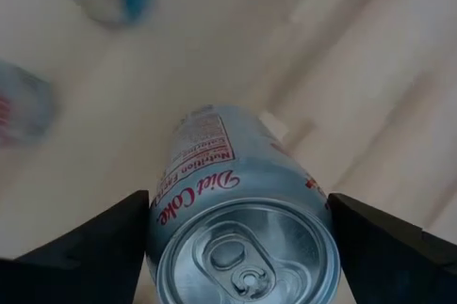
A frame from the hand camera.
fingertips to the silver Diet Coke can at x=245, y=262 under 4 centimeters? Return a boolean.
true

